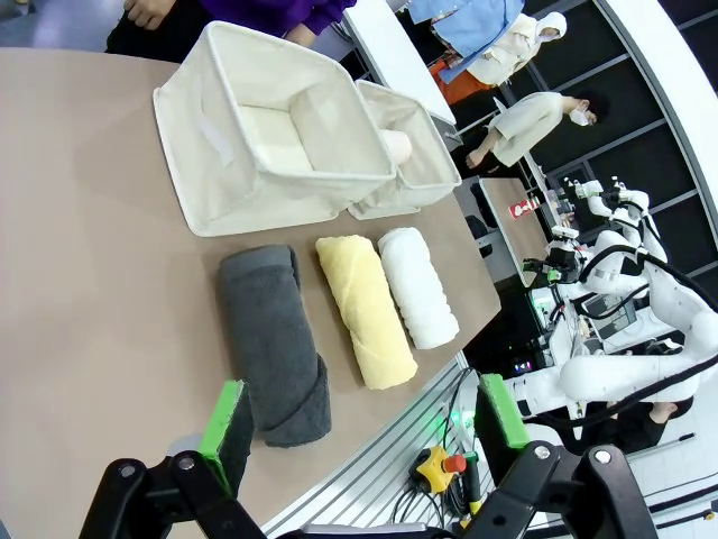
Along the camera's viewing axis, the spot at pixel column 293, row 279 is 437 millimeters out.
From where the picture was taken, the spot at pixel column 167, row 144 is about 435 millimeters away.
The z-distance from the camera to the spot at pixel column 122, row 376 is 316 millimeters.
The spot at pixel column 657, row 144 sits 3257 millimeters from the camera.
The camera is separated from the spot at pixel column 229, row 371 by 409 millimeters.
The z-distance from the camera to the spot at pixel column 16, row 183 is 280 millimeters.
